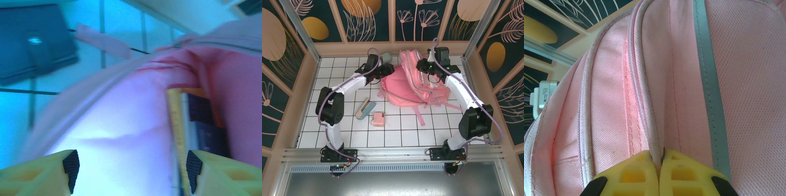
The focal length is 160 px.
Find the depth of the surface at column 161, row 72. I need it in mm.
314

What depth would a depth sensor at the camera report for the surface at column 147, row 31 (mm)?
349

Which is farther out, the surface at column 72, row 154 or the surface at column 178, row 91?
surface at column 178, row 91

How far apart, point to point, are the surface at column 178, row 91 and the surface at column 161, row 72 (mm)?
50

